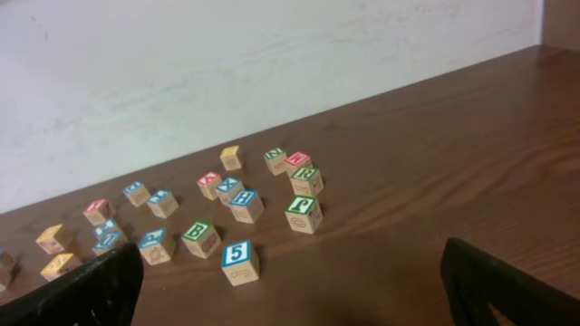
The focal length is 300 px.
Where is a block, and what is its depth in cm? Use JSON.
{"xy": [240, 263], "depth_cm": 28.9}
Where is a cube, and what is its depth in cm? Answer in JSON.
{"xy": [303, 211], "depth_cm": 32.5}
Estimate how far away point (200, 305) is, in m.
0.297
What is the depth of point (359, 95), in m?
0.609
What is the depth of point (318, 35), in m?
0.544
